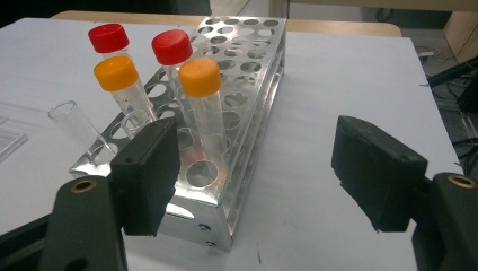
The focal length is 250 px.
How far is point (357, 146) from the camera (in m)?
0.08
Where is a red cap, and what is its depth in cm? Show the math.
Location: (169, 43)
Endpoints: (154, 53), (188, 41)
Span in pixels = √((188 − 154)² + (53 − 41)²) = 36 px
Real span ≈ 2.0 cm
Depth = focal length × real span / span in pixels = 250 × 2.0 / 36 = 13.9 cm
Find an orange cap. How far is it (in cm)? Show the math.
Location: (115, 71)
Endpoints: (99, 81), (133, 65)
Span in pixels = √((133 − 99)² + (81 − 65)²) = 38 px
Real span ≈ 1.9 cm
Depth = focal length × real span / span in pixels = 250 × 1.9 / 38 = 12.5 cm
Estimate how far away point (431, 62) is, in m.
1.49
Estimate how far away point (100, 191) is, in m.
0.06
